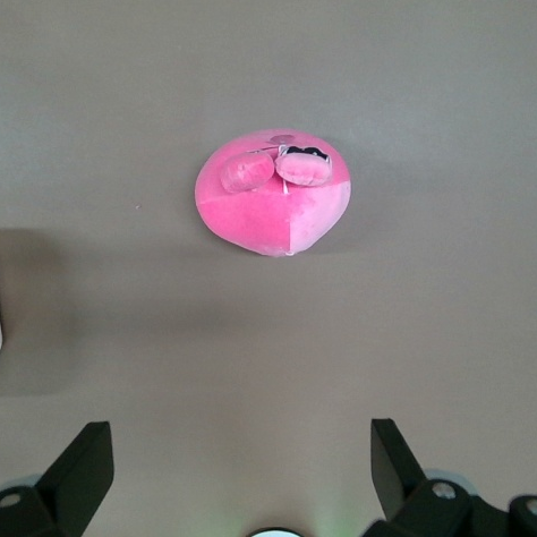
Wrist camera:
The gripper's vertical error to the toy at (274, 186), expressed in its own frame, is 0.108 meters up.
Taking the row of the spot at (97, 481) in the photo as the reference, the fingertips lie above it.
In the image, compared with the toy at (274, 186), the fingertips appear lower.
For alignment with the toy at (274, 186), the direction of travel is right.
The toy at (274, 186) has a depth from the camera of 0.449 meters.
